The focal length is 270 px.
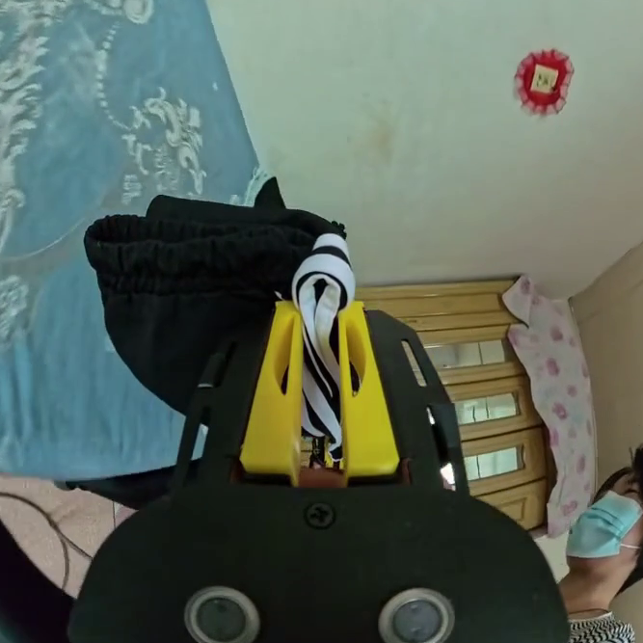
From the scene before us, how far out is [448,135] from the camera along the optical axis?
102.8cm

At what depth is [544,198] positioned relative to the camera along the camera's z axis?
128.3 centimetres

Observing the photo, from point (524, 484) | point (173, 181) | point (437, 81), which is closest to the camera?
point (173, 181)

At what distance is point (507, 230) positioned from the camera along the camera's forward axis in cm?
163.2

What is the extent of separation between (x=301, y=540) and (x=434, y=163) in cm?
156.2

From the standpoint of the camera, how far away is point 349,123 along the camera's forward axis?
101.5 cm

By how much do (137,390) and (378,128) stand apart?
132.7 cm

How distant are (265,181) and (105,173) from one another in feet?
2.75

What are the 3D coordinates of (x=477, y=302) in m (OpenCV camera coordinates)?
(1.413, -0.167, 2.212)

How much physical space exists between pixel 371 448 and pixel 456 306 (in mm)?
2458

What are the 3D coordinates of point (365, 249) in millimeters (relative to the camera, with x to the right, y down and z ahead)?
(326, -528, 1925)

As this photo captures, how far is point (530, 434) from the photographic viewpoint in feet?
5.93

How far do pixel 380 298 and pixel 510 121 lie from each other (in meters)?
1.66

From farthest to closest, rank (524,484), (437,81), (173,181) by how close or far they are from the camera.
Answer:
(524,484), (437,81), (173,181)

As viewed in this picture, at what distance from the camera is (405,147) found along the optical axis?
112.8 cm

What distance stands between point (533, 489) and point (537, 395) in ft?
2.77

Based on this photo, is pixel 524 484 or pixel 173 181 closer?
pixel 173 181

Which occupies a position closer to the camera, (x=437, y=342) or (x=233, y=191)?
(x=233, y=191)

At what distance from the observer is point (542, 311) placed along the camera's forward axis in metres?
2.08

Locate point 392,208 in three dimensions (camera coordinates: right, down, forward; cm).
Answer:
(43.6, -68.5, 153.3)

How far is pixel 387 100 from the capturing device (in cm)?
89.8

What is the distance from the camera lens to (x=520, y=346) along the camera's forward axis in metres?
1.98

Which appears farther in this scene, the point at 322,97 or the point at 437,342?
the point at 437,342
